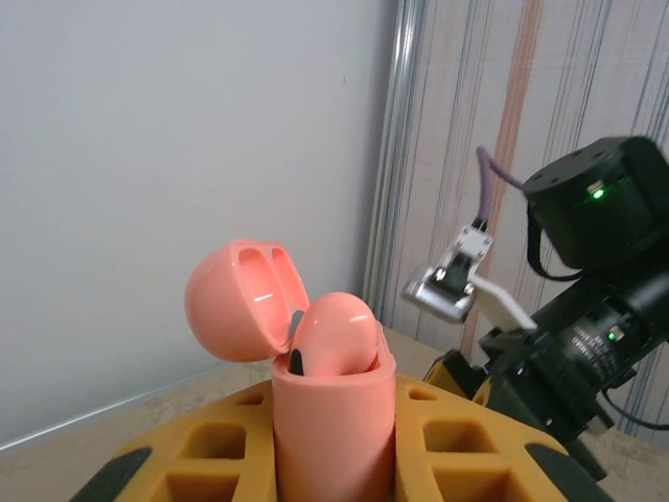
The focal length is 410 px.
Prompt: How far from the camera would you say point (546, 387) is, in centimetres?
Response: 20.0 cm.

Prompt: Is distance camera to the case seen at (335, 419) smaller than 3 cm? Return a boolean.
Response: False

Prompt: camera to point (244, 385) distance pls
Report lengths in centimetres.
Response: 66.2 cm.

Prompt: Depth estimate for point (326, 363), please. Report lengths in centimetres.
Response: 6.6 cm.

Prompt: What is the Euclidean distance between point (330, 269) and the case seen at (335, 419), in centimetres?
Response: 93.3 cm.

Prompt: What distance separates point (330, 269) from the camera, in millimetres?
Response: 992 mm.

